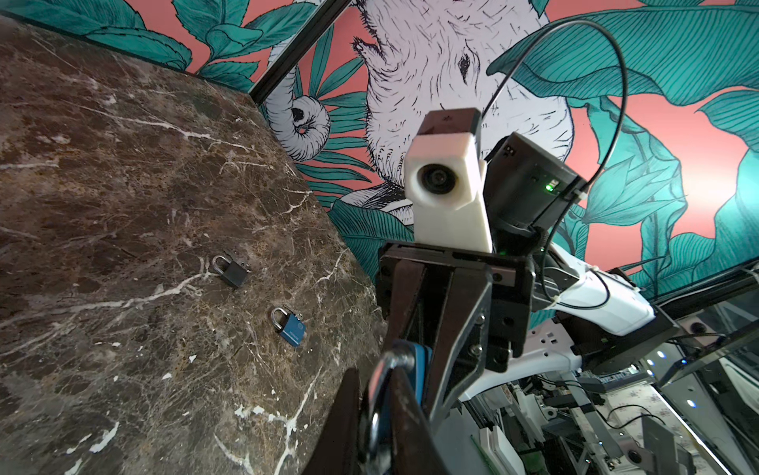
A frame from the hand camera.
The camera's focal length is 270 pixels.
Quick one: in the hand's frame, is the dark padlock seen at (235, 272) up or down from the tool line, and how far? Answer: Down 14.0 centimetres
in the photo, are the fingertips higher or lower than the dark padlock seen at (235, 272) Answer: Lower
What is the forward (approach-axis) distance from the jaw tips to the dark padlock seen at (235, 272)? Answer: About 26.1 centimetres
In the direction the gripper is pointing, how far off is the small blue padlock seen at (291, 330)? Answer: About 24.5 centimetres
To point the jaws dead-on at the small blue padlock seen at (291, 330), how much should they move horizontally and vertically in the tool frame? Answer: Left 12.1 centimetres, down 23.0 centimetres
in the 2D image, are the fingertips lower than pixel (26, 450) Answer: No
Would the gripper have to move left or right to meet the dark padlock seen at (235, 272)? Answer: Left
